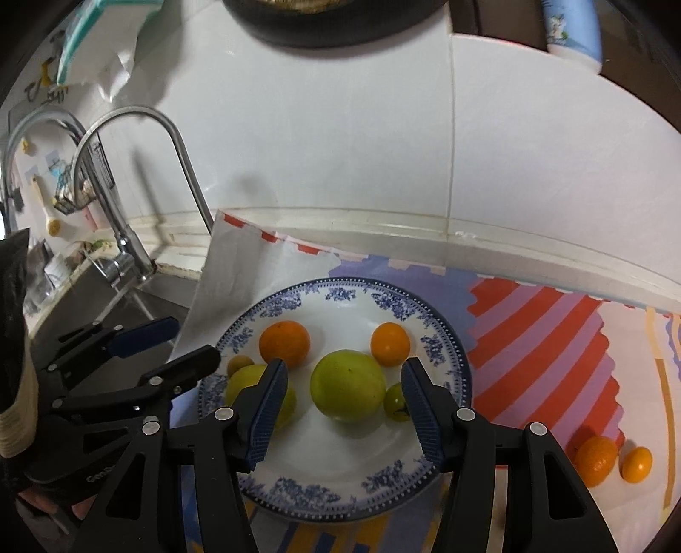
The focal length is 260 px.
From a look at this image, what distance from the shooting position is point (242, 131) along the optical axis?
0.246 m

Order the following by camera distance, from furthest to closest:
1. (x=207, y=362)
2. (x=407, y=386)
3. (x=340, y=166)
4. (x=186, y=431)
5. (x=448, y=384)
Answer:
(x=340, y=166)
(x=448, y=384)
(x=207, y=362)
(x=407, y=386)
(x=186, y=431)

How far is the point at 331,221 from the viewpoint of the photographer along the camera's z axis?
29.5 centimetres

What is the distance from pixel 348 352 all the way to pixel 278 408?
0.253 ft

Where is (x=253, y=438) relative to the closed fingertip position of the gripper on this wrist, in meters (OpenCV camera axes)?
(-0.030, 0.009, -0.059)

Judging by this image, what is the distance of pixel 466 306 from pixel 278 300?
18.8 centimetres

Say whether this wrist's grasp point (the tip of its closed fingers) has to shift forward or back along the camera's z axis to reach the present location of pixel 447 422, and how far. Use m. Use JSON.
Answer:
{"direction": "back", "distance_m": 0.056}

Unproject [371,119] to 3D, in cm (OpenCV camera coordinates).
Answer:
(2.4, -15.9, 20.1)

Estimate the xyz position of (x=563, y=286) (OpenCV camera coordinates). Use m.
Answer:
(0.247, -0.007, 0.219)

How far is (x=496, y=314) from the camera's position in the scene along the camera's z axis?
226mm

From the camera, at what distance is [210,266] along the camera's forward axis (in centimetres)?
23.4

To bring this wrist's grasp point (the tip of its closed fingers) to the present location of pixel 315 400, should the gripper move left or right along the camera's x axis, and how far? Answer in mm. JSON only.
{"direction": "left", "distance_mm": 20}

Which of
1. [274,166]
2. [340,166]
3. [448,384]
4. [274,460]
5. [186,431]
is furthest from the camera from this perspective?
[274,166]

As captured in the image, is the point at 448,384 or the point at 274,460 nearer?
the point at 274,460

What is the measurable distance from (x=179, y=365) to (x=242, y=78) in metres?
0.281

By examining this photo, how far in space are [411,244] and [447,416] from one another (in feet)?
0.710

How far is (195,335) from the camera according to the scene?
0.235 metres

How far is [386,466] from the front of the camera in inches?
5.56

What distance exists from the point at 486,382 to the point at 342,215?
22.5 cm

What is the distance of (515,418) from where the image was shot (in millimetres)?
153

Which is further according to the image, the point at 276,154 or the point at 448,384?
the point at 276,154

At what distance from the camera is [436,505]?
0.395 ft

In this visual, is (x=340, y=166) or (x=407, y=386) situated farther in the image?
(x=340, y=166)

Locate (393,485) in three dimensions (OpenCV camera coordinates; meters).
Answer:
(0.030, 0.120, 0.129)

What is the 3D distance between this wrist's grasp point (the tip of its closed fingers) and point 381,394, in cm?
4.5

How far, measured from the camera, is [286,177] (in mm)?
277

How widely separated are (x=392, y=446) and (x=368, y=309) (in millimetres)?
127
